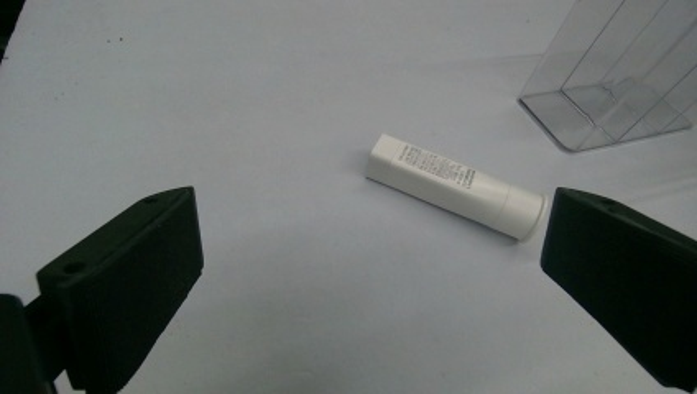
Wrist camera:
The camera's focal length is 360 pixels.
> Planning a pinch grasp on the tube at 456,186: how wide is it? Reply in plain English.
Around 0.023m across.
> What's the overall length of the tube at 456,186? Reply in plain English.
Somewhere around 0.087m.
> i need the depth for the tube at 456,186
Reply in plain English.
0.178m.
